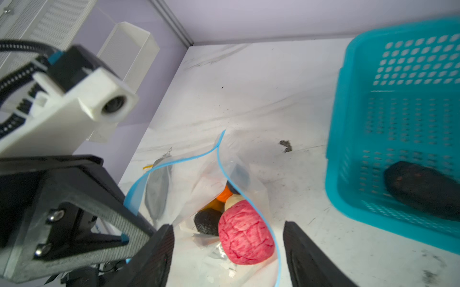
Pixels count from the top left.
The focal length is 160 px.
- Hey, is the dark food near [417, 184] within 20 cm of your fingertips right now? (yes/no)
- No.
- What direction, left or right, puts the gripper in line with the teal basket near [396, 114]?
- Right, I think.
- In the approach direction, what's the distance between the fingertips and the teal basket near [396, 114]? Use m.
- Close to 0.205 m.
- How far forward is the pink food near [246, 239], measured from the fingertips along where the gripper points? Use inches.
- Something like 2.1 in.
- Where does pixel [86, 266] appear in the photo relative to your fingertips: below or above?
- In the photo, pixel [86, 266] is below the fingertips.
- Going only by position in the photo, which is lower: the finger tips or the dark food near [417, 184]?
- The finger tips are lower in the photo.
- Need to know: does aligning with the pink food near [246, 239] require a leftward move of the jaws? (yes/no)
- No.
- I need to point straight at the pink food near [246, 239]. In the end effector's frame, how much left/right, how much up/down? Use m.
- It's 0.024 m to the right and 0.090 m down.
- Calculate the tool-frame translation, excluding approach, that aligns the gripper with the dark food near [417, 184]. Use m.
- The in-plane displacement from the gripper axis to the dark food near [417, 184] amounts to 0.249 m to the right and 0.056 m down.
